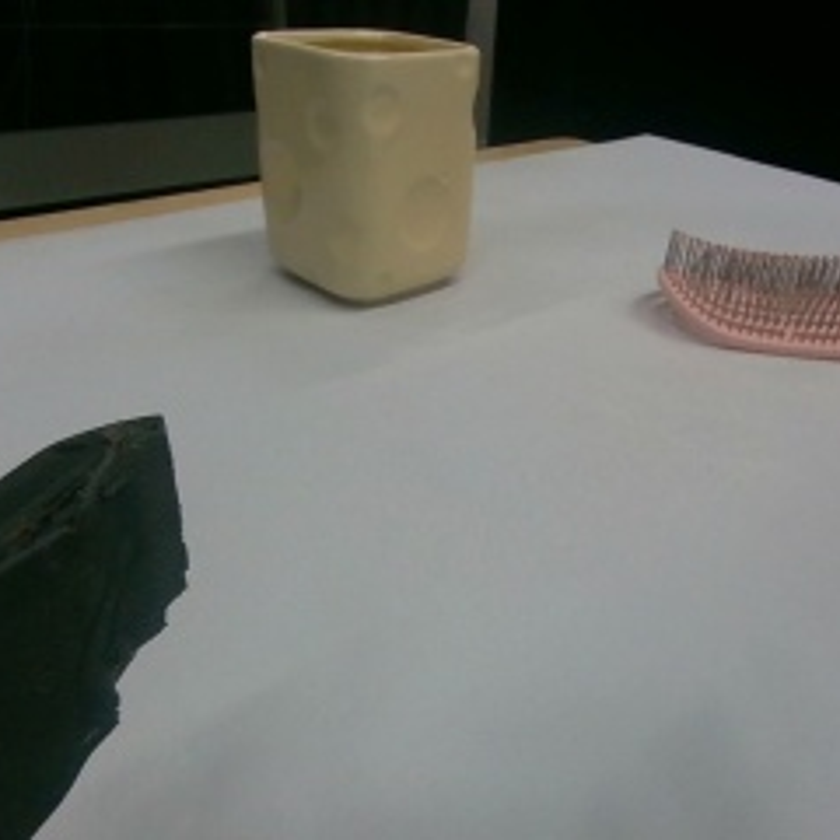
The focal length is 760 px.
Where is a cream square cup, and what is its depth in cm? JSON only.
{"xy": [362, 92], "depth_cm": 30.5}
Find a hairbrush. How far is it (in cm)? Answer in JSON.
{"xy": [792, 306], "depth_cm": 35.9}
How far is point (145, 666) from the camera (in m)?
0.181
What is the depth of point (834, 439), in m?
0.292
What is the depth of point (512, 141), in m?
1.655
